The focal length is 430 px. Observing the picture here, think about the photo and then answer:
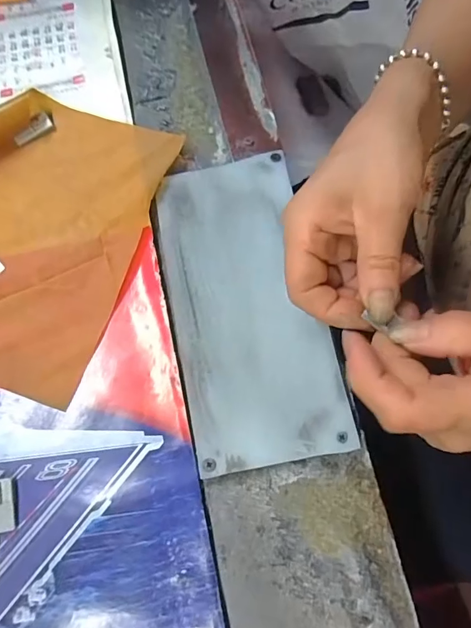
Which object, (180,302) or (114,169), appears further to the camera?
(114,169)

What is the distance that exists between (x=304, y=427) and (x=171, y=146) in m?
0.209

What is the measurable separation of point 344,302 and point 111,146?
0.663ft

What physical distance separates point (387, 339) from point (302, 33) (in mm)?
728

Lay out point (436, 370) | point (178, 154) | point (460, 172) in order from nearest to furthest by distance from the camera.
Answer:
1. point (436, 370)
2. point (178, 154)
3. point (460, 172)

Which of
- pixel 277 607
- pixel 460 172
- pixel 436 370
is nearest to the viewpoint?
pixel 436 370

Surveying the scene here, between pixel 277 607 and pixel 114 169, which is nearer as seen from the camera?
pixel 277 607

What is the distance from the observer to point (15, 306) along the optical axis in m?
0.272

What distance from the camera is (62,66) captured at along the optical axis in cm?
32.7

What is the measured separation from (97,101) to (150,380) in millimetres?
208

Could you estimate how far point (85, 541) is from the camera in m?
0.240

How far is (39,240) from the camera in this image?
0.947 feet

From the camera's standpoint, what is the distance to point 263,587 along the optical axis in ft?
0.769

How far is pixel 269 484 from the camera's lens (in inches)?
9.80

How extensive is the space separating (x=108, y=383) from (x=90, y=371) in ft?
0.045

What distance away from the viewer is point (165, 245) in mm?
283

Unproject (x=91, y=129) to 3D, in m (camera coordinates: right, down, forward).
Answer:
(-0.103, -0.133, 0.313)

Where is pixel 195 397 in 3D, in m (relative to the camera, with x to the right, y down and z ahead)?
(-0.024, 0.050, 0.256)

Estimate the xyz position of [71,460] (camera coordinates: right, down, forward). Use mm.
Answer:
(-96, 85, 253)

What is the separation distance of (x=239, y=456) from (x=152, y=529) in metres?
0.063

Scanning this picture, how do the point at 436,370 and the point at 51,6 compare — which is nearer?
the point at 436,370

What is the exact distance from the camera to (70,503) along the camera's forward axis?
9.72 inches

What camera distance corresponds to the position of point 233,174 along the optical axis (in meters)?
0.295
